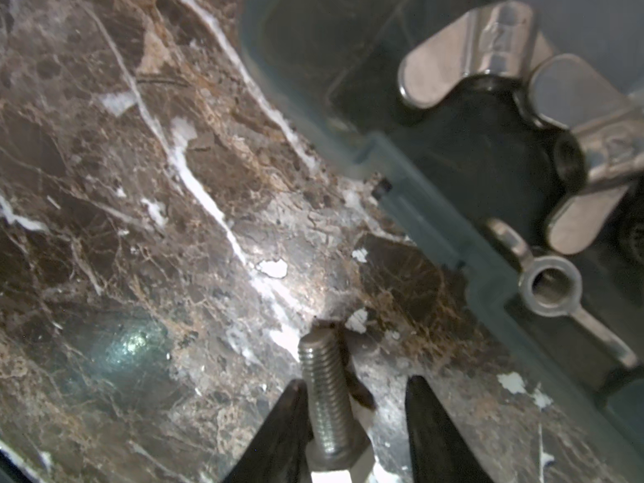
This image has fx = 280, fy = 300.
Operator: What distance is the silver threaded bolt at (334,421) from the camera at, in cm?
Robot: I'd estimate 10.1 centimetres.
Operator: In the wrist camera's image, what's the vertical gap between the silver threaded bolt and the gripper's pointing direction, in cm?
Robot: Around 1.5 centimetres down, I think.
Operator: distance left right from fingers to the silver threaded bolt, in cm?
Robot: My estimate is 0.8 centimetres to the left.
